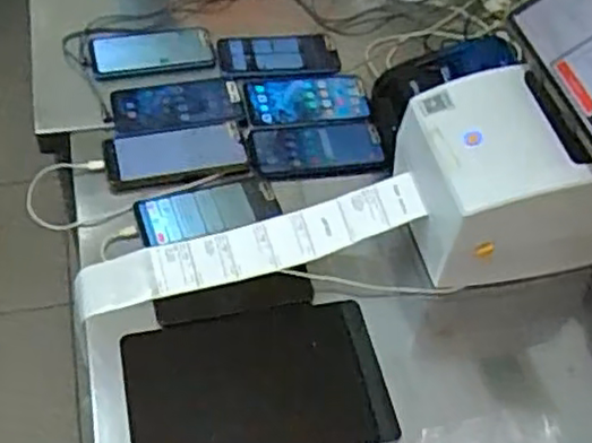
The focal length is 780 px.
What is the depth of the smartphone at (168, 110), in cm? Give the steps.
Edges: (111, 115), (240, 97)
Real span parallel to the image plane ~ 16.4 cm
Span in pixels = sqrt((240 - 111)**2 + (115 - 97)**2) = 130 px
Depth = focal length * real span / span in pixels = 780 * 16.4 / 130 = 98.4 cm
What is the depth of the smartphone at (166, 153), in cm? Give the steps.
Edges: (106, 164), (245, 147)
Real span parallel to the image plane ~ 16.9 cm
Span in pixels = sqrt((245 - 106)**2 + (164 - 147)**2) = 140 px
Depth = focal length * real span / span in pixels = 780 * 16.9 / 140 = 94.2 cm
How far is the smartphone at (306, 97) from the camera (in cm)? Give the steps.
Edges: (244, 105), (366, 96)
Real span parallel to the image plane ~ 15.7 cm
Span in pixels = sqrt((366 - 244)**2 + (105 - 96)**2) = 122 px
Depth = focal length * real span / span in pixels = 780 * 15.7 / 122 = 100.4 cm
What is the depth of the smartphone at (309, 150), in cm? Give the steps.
Edges: (250, 157), (382, 146)
Real span parallel to the image plane ~ 16.4 cm
Span in pixels = sqrt((382 - 250)**2 + (157 - 146)**2) = 132 px
Depth = focal length * real span / span in pixels = 780 * 16.4 / 132 = 96.9 cm
